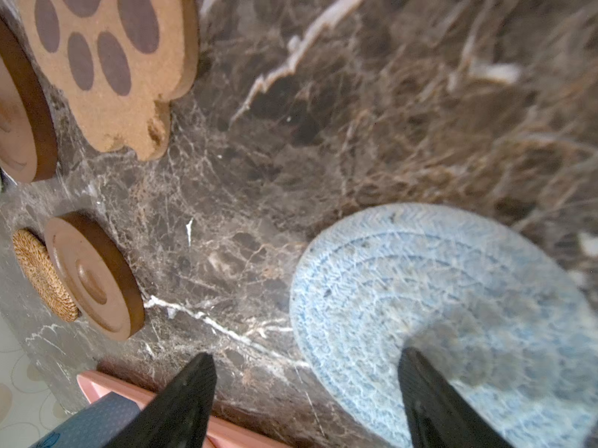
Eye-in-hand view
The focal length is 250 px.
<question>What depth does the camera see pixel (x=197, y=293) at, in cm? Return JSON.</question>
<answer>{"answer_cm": 15.8}</answer>
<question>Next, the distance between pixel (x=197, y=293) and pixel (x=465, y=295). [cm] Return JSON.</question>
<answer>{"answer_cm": 14.2}</answer>
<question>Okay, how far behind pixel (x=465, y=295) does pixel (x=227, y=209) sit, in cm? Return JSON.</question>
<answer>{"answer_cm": 4.4}</answer>
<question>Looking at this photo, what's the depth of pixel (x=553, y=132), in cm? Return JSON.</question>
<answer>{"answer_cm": 5.9}</answer>
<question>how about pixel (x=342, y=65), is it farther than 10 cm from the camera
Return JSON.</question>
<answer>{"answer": false}</answer>
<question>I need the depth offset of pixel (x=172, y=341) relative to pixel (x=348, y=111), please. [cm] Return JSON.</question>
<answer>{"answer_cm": 11.9}</answer>
